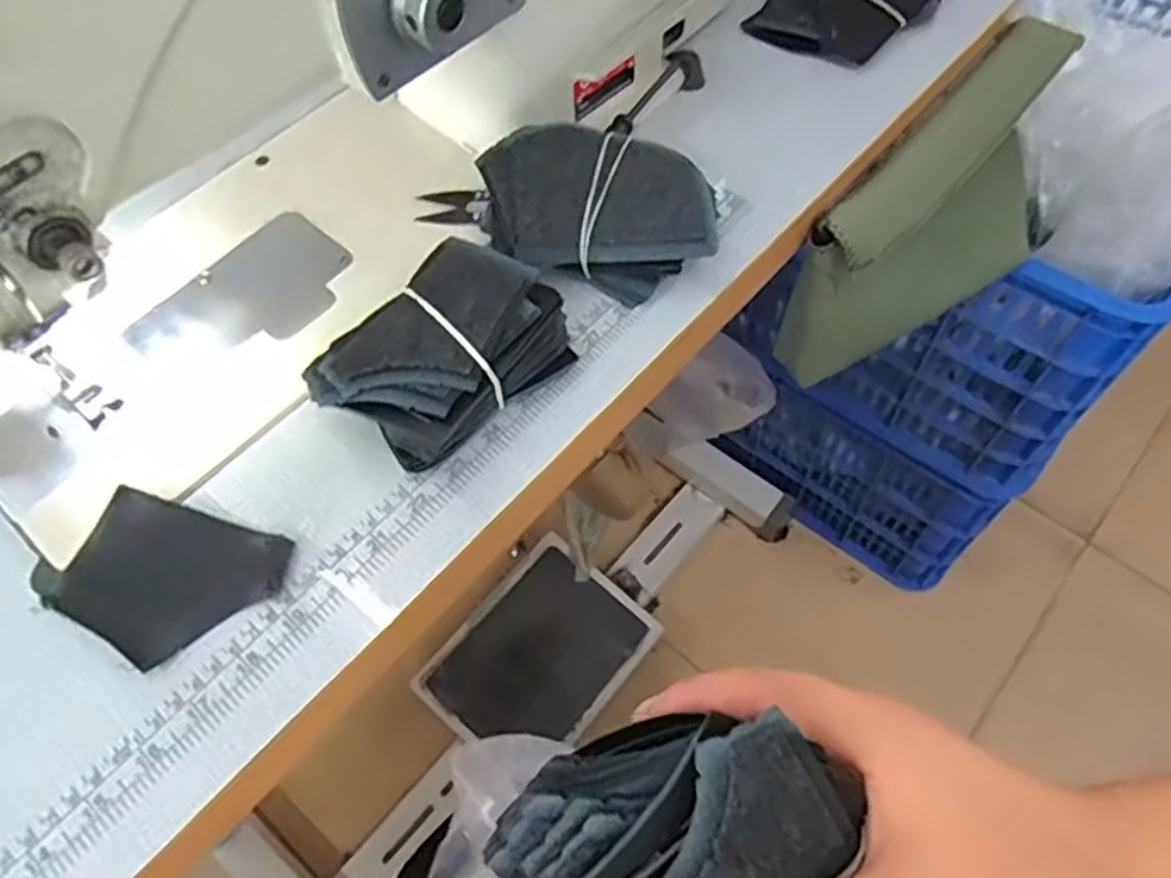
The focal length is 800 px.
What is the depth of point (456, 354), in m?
0.372
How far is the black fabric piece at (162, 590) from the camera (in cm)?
37.2
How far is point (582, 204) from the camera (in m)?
0.410
